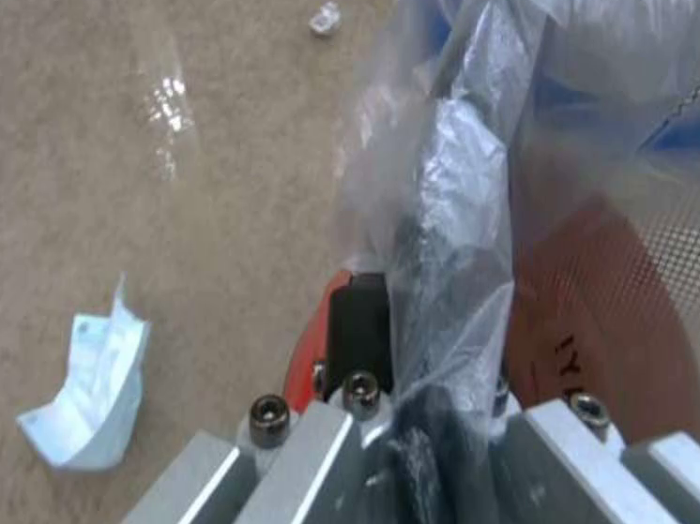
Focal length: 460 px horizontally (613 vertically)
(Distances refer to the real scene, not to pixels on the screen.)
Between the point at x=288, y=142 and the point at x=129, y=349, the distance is 23 centimetres.
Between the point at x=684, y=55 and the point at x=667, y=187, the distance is 6 centimetres.
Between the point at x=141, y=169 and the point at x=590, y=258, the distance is 40 centimetres.
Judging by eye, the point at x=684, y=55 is 15 centimetres from the camera.
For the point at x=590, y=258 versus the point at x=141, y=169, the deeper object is the point at x=141, y=169.
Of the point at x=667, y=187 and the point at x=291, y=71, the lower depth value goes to the point at x=667, y=187.
